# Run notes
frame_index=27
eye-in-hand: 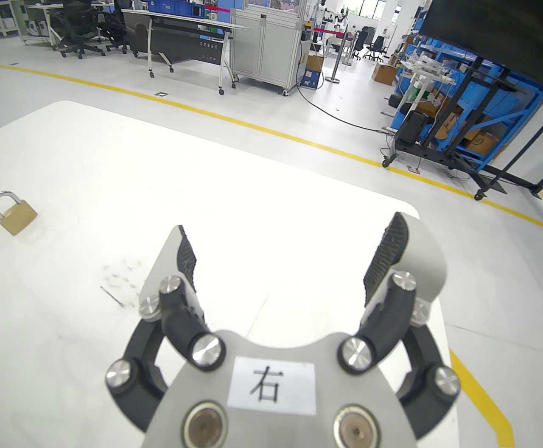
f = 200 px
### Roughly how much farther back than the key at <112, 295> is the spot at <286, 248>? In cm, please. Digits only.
9

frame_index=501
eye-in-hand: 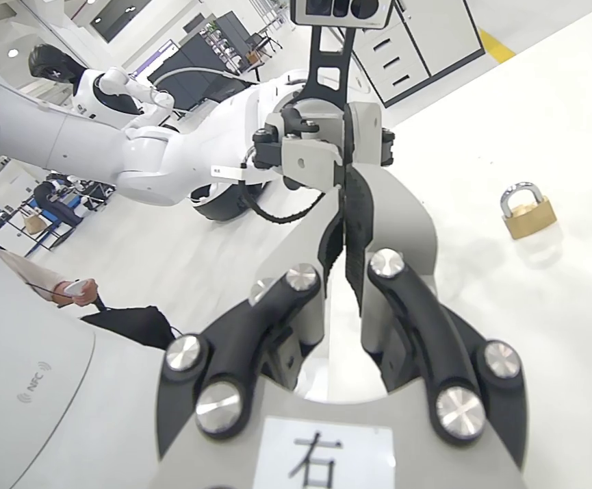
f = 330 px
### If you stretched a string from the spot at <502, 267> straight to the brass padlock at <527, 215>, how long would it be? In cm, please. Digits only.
6

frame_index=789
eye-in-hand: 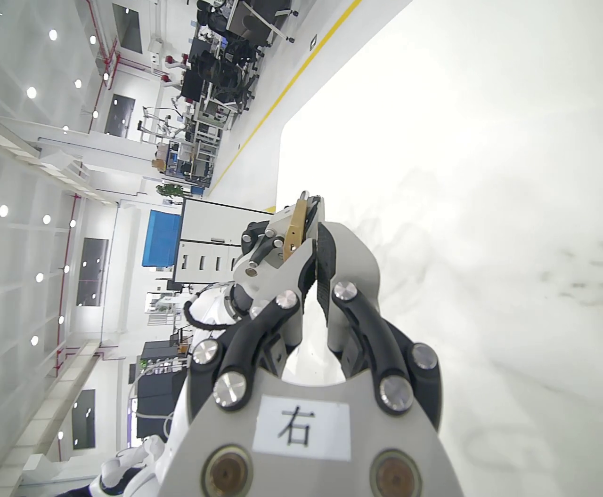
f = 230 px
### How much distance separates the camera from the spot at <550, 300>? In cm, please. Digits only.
16

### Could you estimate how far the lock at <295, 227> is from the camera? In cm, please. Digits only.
17

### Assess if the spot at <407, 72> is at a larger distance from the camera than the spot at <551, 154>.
Yes

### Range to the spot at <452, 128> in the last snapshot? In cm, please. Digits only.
23

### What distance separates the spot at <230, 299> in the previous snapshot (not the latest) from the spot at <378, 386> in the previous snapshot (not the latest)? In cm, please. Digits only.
155

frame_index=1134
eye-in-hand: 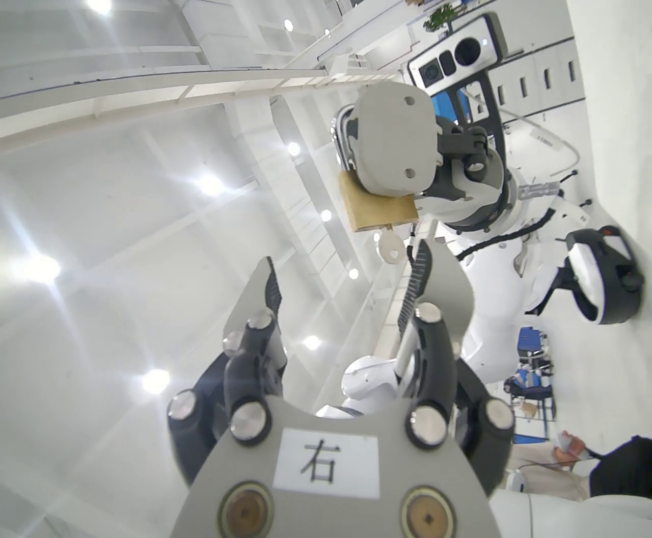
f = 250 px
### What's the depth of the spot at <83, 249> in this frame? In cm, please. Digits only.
214

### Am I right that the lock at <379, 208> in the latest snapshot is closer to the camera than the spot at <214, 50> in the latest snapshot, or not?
Yes

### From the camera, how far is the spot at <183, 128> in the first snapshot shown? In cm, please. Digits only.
196

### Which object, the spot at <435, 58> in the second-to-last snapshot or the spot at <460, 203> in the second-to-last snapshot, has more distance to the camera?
spot at <435, 58> in the second-to-last snapshot

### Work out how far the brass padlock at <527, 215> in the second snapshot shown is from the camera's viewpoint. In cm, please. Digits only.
29

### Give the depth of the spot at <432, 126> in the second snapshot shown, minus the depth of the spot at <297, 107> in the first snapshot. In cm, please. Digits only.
-229

